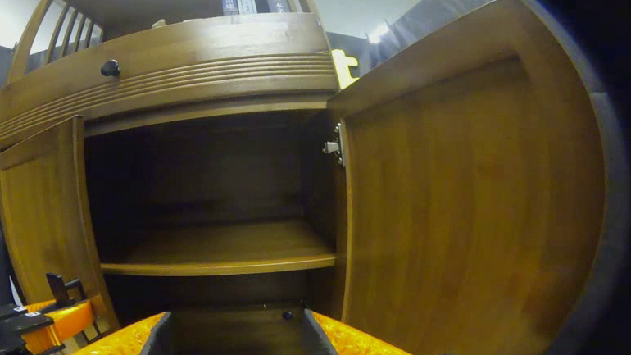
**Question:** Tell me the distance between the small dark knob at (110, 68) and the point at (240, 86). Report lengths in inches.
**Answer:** 6.9 inches

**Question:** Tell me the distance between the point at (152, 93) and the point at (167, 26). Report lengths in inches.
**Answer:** 4.9 inches

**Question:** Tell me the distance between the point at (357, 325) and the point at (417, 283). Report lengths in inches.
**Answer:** 5.8 inches

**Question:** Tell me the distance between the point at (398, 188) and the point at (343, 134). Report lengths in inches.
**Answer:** 4.8 inches

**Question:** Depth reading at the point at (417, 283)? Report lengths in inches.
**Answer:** 6.7 inches

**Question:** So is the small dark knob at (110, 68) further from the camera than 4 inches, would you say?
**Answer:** yes

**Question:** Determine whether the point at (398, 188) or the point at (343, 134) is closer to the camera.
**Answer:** the point at (398, 188)

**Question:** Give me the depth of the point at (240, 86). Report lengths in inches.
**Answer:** 11.2 inches

